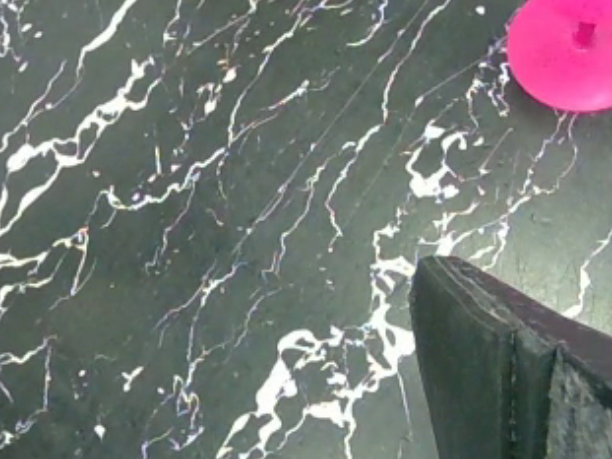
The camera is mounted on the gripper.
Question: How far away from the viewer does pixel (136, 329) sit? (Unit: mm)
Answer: 442 mm

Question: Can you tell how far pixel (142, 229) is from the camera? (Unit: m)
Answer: 0.453 m

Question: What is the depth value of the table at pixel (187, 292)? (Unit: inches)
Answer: 17.3 in

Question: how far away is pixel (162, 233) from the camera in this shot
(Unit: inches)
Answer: 17.7 in

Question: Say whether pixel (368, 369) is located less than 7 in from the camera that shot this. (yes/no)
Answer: no

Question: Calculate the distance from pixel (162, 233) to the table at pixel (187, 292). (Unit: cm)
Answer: 3.9 cm

